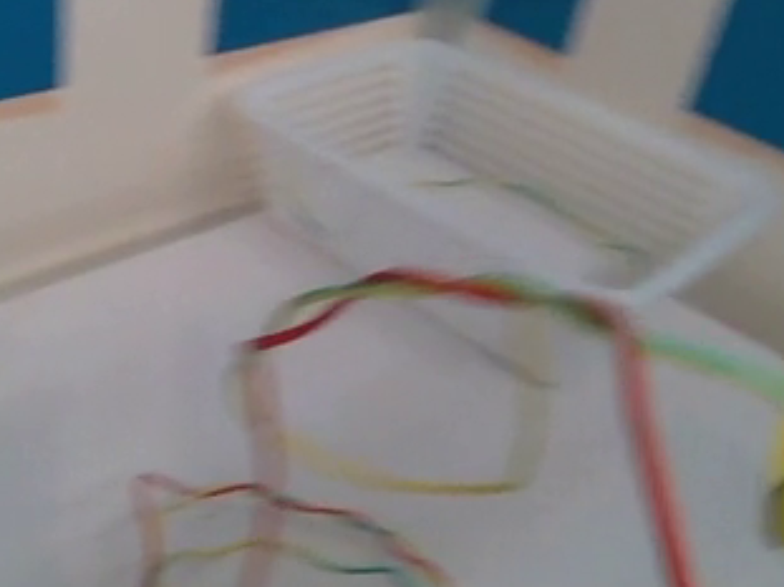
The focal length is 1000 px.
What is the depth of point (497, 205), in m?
0.855
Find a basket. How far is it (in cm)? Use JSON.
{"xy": [429, 154], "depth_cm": 90.5}
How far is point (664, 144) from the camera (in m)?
0.773
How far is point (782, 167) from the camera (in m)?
0.745
